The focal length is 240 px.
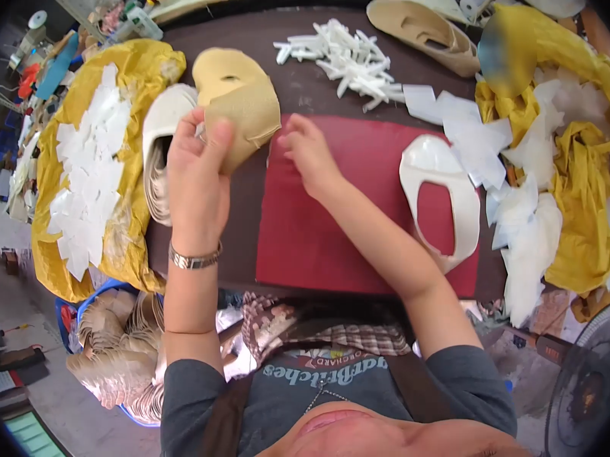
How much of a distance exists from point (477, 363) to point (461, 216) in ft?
0.851

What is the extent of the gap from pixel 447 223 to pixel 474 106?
25.2cm

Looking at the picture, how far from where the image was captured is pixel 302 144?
287mm

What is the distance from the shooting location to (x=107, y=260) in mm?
382

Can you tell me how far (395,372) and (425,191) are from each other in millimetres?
289

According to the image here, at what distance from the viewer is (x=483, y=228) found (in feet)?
1.215

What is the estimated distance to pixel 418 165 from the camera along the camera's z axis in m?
0.360

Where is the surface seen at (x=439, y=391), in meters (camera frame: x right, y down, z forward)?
(0.129, 0.158, 0.158)

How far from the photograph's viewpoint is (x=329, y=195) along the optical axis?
0.962 feet

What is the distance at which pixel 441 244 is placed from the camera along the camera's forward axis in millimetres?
355

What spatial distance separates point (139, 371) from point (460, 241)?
72.4 cm

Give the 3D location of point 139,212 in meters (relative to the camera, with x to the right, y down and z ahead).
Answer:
(-0.334, -0.032, 0.390)

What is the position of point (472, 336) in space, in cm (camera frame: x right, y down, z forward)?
(19.6, 12.7, 20.2)

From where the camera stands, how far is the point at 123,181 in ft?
1.246

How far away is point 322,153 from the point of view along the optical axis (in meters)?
0.287

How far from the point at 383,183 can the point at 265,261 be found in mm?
238

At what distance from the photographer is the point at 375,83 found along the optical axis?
1.147ft

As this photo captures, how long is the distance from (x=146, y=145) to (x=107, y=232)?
197mm
